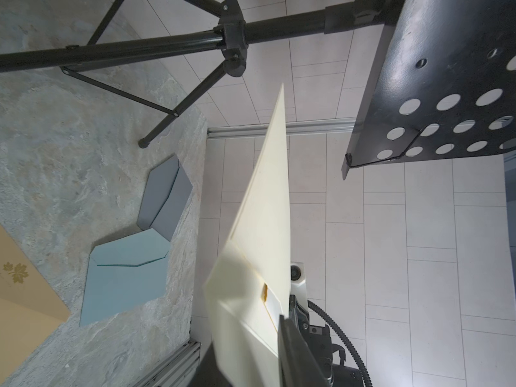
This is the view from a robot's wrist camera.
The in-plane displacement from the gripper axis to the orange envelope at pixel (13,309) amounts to 31.4 cm to the left and 14.9 cm down.
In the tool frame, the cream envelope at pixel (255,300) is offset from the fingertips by 0.1 cm to the left, 0.8 cm up and 0.6 cm forward.
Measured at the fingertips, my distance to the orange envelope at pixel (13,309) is 37.0 cm.
